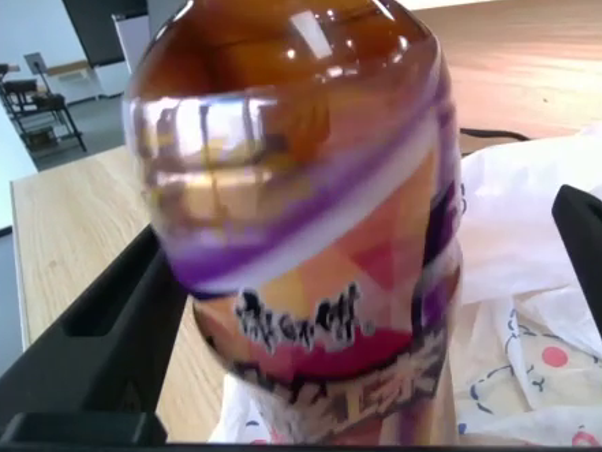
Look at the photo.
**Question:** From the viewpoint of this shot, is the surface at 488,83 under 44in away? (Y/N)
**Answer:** Y

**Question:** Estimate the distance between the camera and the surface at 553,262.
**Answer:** roughly 9.4in

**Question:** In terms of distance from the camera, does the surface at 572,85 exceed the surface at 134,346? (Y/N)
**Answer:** Y

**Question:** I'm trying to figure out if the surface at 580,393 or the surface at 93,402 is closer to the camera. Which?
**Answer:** the surface at 93,402

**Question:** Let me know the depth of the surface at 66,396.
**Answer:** roughly 2.7in

